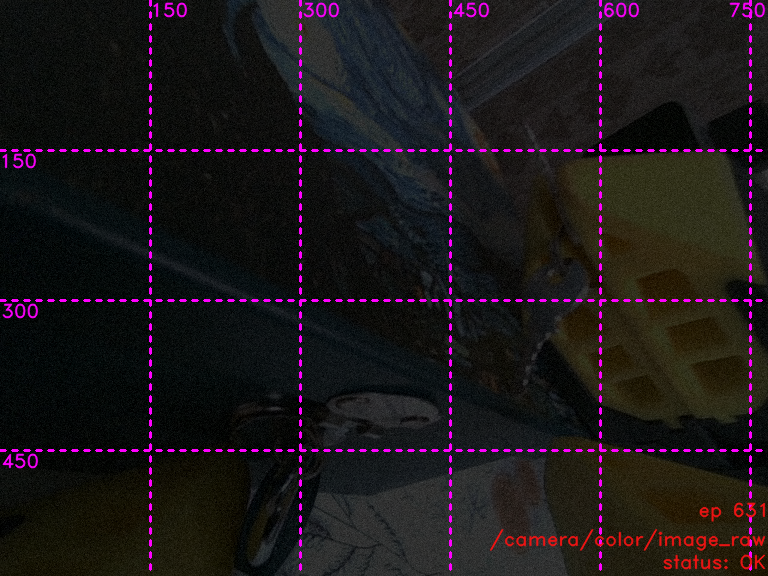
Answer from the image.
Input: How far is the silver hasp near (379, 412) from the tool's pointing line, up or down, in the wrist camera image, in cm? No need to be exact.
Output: up: 2 centimeters
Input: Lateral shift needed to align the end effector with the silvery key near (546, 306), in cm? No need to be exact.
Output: right: 3 centimeters
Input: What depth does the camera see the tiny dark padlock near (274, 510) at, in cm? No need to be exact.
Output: 8 centimeters
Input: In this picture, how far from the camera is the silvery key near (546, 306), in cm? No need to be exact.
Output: 10 centimeters
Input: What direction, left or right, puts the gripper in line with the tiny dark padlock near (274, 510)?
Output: left
